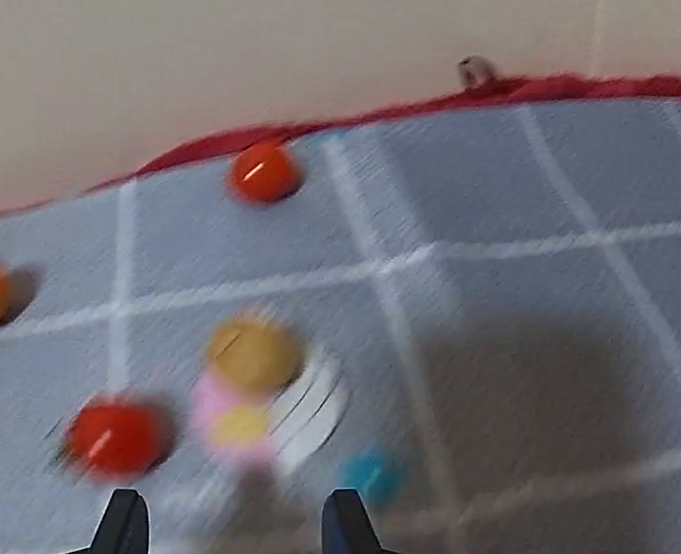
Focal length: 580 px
Answer this for the image: the surface at (469, 524) closer to the camera than the red fabric strip seen at (577, 86)?

Yes.

What's the range from the camera to the surface at (380, 224)?

Roughly 0.253 metres.

Could you figure out which of the blue checked cloth seen at (577, 541) and the tan round fruit seen at (253, 356) is farther away?

The tan round fruit.

Is the surface at (542, 305) at a shallower depth than the surface at (608, 131)?

Yes.

Checking: how far is the tan round fruit seen at (253, 356) from the blue checked cloth seen at (577, 541)?

Roughly 0.117 metres.

